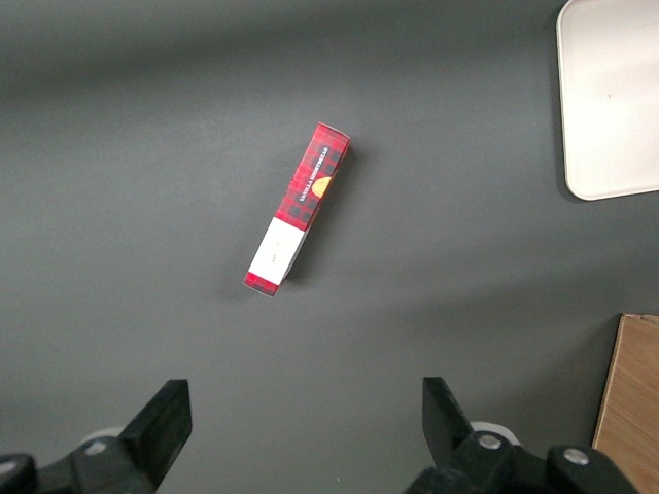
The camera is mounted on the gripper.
| pixel (450, 260) camera depth | 0.550 metres. |
| foreground pick, pixel (69, 288) vs the red patterned carton | The red patterned carton. |
| distance camera to pixel (291, 432) | 0.598 metres. |
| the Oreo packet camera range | Not in this picture. |
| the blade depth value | Not in view. |
